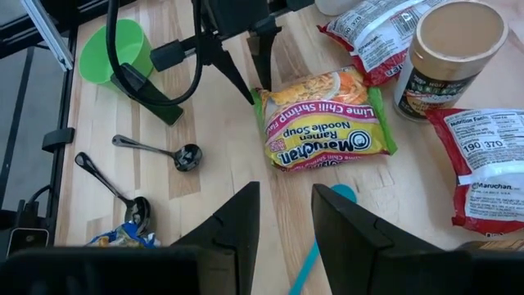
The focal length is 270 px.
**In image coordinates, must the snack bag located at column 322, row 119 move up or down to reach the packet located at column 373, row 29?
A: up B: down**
A

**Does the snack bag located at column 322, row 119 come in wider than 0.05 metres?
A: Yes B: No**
A

